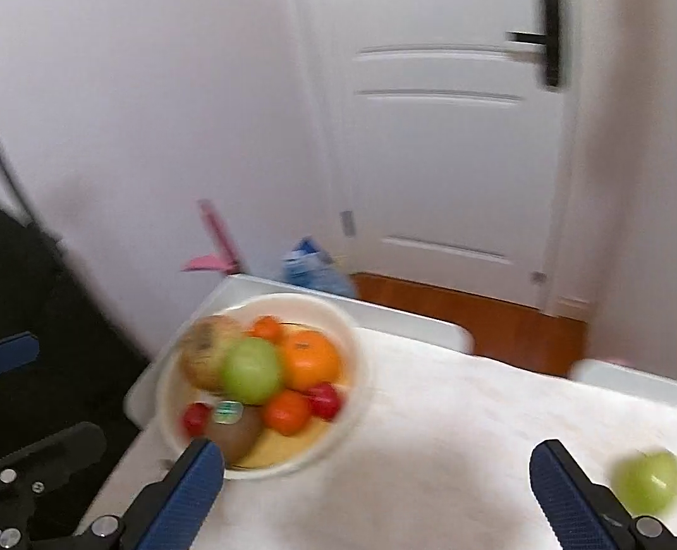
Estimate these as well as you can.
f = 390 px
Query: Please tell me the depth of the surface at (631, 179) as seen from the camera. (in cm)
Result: 80.2 centimetres
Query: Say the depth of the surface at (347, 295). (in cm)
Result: 100.5 centimetres
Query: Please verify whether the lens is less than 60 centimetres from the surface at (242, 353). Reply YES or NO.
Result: YES
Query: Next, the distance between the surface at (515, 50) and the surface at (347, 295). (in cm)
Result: 79.4 centimetres
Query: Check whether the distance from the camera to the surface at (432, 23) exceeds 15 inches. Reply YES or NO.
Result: YES
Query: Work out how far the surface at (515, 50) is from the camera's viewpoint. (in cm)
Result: 80.1 centimetres
